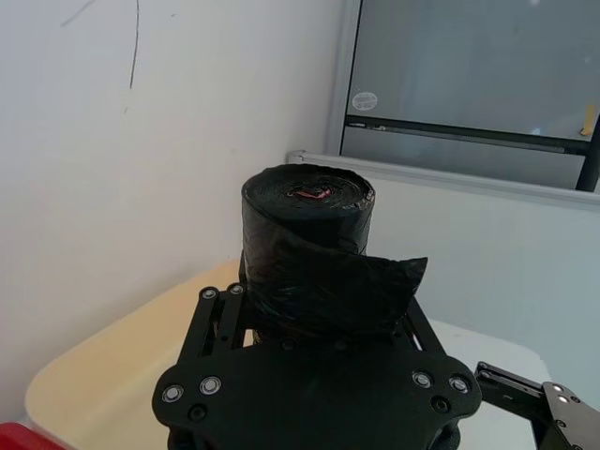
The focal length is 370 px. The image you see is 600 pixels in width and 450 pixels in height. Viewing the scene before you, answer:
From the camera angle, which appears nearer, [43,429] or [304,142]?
[43,429]

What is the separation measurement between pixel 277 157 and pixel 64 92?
0.455 metres

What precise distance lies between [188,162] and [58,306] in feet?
0.763

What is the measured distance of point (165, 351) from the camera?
0.424 metres

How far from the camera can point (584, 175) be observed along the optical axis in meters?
0.852

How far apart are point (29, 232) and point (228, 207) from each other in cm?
31.9

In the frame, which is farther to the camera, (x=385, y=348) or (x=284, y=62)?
(x=284, y=62)

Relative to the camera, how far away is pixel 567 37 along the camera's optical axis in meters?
0.808

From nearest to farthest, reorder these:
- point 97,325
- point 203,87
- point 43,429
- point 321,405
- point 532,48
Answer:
1. point 321,405
2. point 43,429
3. point 97,325
4. point 203,87
5. point 532,48

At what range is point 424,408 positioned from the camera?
96mm

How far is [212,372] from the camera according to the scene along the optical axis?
10.5cm

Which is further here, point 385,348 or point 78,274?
point 78,274

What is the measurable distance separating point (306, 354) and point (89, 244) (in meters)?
0.347

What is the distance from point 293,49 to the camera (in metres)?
0.708

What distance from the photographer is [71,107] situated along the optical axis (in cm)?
33.3

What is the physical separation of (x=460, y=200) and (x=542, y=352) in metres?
0.341

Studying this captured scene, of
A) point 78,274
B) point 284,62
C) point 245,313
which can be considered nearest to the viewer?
point 245,313

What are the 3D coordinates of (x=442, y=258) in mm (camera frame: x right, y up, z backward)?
(281, -58, -734)

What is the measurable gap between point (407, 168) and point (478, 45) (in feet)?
1.318

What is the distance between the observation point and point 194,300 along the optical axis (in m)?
0.475

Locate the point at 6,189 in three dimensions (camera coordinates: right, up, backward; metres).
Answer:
(-0.239, 0.032, -0.296)

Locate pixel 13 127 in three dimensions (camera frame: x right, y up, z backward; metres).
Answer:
(-0.230, 0.082, -0.293)

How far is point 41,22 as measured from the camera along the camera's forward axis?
0.297 meters
